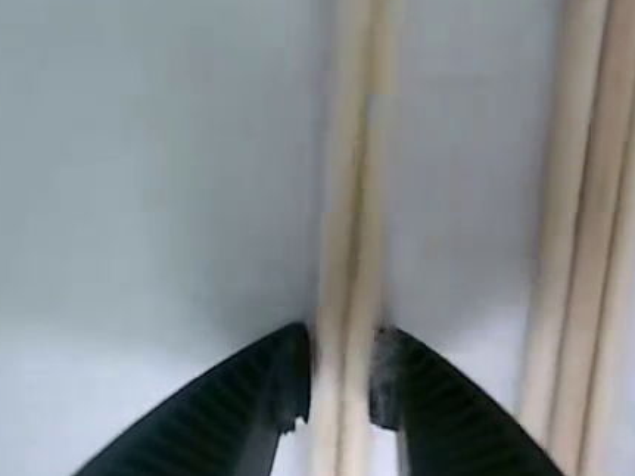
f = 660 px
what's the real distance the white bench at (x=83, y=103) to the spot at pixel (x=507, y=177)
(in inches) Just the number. 3.4
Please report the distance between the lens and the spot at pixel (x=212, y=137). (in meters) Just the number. 0.134
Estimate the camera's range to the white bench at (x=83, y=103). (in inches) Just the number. 5.1
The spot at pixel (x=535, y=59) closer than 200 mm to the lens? Yes.
